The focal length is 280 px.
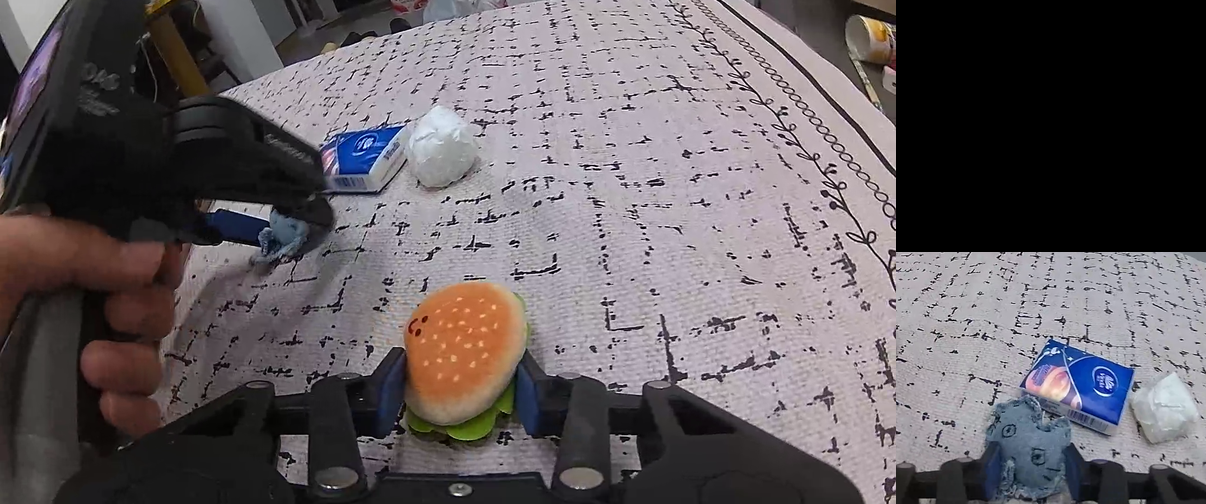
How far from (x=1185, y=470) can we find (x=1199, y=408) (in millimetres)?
63

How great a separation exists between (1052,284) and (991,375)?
0.141 metres

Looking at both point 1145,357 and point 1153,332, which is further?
point 1153,332

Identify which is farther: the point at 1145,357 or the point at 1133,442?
the point at 1145,357

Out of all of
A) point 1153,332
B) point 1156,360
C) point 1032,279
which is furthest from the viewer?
point 1032,279

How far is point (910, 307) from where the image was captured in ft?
0.808

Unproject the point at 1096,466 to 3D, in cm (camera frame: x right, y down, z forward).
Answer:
(1.8, 3.4, 10.0)

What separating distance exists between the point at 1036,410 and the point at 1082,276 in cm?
22.0

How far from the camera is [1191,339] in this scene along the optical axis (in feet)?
0.906

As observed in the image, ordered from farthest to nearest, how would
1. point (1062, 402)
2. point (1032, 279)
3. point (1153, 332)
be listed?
point (1032, 279)
point (1153, 332)
point (1062, 402)

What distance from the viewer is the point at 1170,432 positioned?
0.184 metres

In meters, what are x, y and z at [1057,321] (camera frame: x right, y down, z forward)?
(0.007, -0.053, 0.257)

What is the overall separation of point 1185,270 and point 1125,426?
1.023 ft

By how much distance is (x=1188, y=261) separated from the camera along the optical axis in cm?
39.5

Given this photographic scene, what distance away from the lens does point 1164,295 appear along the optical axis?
1.048 feet

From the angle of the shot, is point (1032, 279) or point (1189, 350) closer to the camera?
point (1189, 350)

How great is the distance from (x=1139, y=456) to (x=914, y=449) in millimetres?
156

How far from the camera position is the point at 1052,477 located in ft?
0.442

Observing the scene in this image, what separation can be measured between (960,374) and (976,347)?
0.030 m

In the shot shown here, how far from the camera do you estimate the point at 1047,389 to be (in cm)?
18.8

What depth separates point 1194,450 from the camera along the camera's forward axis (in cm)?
19.5

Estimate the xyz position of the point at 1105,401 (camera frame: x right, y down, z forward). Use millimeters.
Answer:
(37, 16, 185)

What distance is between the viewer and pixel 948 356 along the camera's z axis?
0.706 feet
